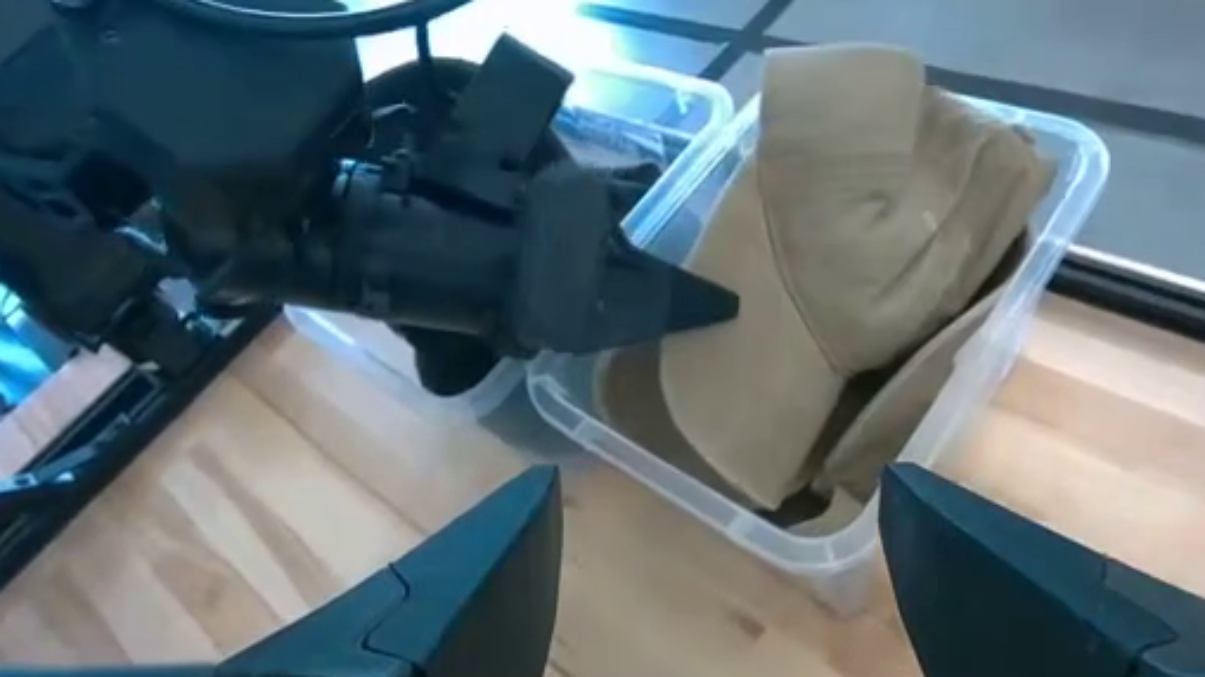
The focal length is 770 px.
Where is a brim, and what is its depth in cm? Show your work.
Location: (754, 379)
Opposite edges: (660, 374), (801, 317)
Span in pixels = √((801 − 660)² + (374 − 317)²) = 152 px
Actual span ≈ 6.9 cm
Depth = focal length × actual span / span in pixels = 770 × 6.9 / 152 = 35.0 cm
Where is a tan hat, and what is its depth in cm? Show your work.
Location: (886, 190)
Opposite edges: (682, 437), (935, 88)
Span in pixels = √((935 − 682)² + (437 − 88)²) = 431 px
Actual span ≈ 18.5 cm
Depth = focal length × actual span / span in pixels = 770 × 18.5 / 431 = 33.1 cm
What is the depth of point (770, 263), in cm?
34.1
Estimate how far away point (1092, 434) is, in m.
0.430
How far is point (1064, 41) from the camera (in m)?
1.764
